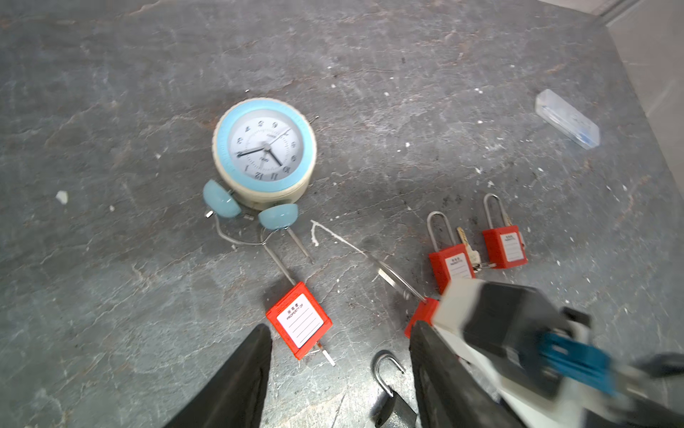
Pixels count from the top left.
After a forward step of 20 cm, would the gripper's fingertips sit short of the shackle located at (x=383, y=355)?
[A] Yes
[B] No
=> B
Does the alarm clock lie within 30 cm of the gripper's fingertips in a direct line?
[A] No
[B] Yes
=> B
Quick check: is the red padlock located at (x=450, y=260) left or right of the hand in the frame?
[A] right
[B] left
=> A
